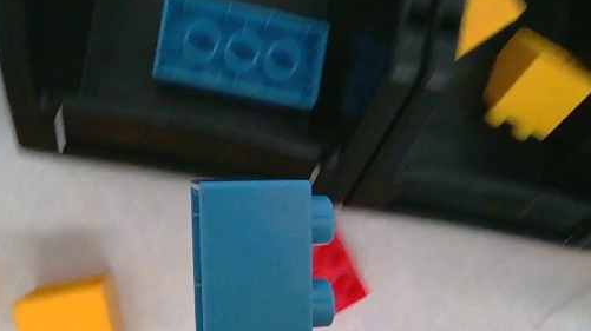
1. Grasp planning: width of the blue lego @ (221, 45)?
Approx. 3.6 centimeters.
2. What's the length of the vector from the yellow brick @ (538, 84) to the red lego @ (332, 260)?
Approx. 11.9 centimeters.
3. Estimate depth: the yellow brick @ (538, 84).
Approx. 20.0 centimeters.
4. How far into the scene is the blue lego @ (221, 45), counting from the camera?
Approx. 17.7 centimeters.
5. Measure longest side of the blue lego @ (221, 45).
Approx. 6.3 centimeters.
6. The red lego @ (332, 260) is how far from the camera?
Approx. 19.4 centimeters.
